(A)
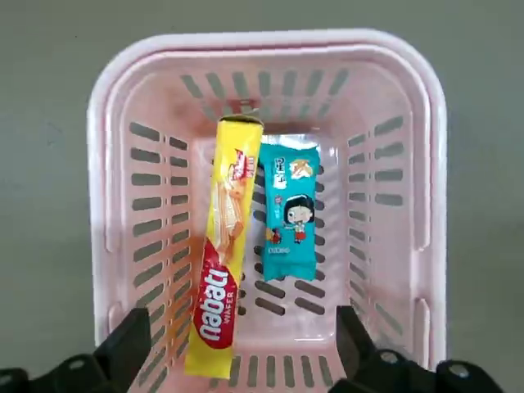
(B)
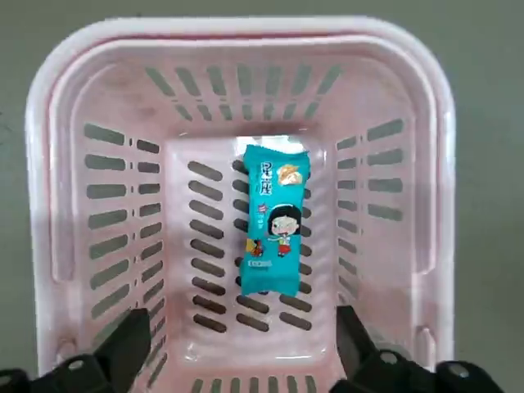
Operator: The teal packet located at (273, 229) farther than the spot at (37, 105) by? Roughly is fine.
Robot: Roughly 12 cm.
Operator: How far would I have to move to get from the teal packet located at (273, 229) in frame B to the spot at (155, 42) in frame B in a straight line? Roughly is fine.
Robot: It comes to 17 cm.
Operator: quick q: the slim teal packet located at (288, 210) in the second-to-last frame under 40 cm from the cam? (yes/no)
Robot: Yes.
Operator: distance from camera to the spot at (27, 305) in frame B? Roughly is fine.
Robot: It's 30 cm away.
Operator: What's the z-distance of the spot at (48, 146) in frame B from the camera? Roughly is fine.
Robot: Looks like 15 cm.
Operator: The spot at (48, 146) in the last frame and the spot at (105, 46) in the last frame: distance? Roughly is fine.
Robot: Estimated: 5 cm.
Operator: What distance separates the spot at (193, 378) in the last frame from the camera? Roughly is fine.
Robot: 29 cm from the camera.
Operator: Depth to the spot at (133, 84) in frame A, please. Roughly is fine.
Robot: Roughly 18 cm.
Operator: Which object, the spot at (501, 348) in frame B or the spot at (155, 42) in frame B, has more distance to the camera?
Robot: The spot at (501, 348) in frame B is farther.
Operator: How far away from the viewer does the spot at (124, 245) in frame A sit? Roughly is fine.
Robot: Estimated at 19 cm.
